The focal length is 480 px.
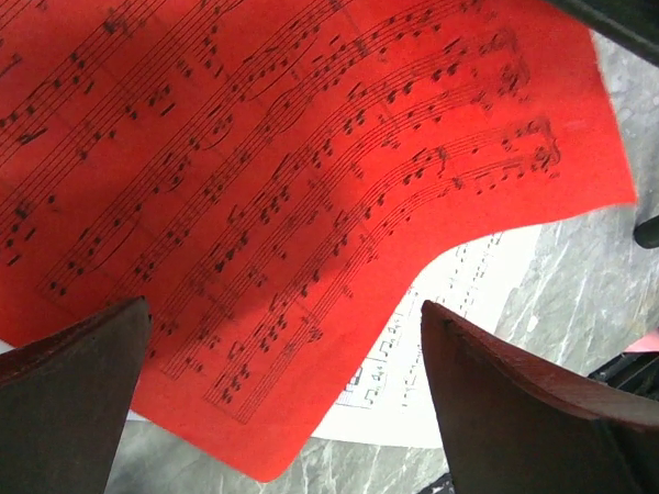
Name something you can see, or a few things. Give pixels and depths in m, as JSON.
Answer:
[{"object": "white page", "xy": [398, 367], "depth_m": 0.231}, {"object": "red page", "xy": [222, 153], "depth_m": 0.157}]

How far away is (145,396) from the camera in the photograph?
0.160 metres

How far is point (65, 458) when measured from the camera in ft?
0.310

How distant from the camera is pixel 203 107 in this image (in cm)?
15.0

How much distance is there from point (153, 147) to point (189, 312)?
0.057 meters

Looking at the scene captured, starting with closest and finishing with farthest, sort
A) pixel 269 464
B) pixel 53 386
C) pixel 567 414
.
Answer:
pixel 567 414, pixel 53 386, pixel 269 464

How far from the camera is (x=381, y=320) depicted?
0.217 metres

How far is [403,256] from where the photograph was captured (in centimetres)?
21.5

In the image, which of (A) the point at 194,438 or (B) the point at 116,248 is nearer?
(B) the point at 116,248

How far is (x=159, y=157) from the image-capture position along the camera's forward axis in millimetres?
146

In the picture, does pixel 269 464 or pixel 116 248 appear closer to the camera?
pixel 116 248

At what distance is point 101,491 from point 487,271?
8.05 inches

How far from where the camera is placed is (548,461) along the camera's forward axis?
74mm

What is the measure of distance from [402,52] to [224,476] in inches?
7.08

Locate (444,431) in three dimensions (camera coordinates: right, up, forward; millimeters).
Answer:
(30, -49, 127)

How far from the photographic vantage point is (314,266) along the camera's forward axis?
18.9cm

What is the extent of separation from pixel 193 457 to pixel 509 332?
195mm

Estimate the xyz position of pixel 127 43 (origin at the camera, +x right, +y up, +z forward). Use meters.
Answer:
(-0.058, 0.059, 0.133)
